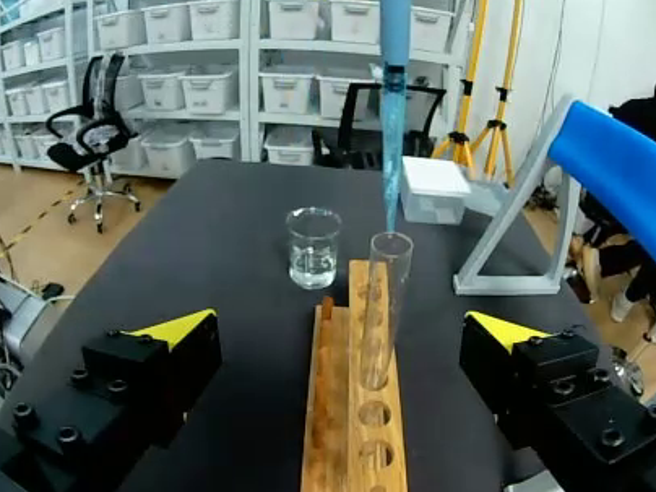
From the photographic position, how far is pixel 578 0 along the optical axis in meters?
1.47

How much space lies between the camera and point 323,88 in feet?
5.36

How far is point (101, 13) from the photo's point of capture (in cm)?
172.3

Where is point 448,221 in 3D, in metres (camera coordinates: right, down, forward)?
(0.205, -0.038, 0.557)

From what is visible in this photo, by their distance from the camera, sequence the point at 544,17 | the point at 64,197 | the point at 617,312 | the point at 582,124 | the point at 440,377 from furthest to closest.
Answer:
the point at 64,197
the point at 544,17
the point at 617,312
the point at 440,377
the point at 582,124

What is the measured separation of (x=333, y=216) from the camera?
1.350 ft

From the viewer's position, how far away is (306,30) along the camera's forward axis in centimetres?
150.3

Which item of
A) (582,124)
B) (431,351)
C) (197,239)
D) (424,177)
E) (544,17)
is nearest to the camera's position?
(582,124)

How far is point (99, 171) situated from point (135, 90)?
58.9 cm

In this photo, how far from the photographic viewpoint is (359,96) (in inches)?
57.57

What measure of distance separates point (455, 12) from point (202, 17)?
58.91 inches

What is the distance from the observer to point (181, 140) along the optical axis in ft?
6.36

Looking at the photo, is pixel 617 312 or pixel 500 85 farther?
pixel 500 85

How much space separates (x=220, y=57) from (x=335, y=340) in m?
2.21

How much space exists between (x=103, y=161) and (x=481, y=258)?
8.231 ft

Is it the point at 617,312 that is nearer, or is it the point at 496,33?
the point at 617,312

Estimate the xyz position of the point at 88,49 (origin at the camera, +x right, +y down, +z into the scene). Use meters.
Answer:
(-1.632, -1.219, 1.583)

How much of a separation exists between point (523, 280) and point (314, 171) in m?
0.46

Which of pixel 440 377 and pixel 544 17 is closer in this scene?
pixel 440 377

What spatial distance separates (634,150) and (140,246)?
23.63 inches

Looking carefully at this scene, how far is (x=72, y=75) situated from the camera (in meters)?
1.66

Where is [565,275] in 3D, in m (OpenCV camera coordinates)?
(1.263, 0.203, 1.517)

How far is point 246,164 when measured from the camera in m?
0.71
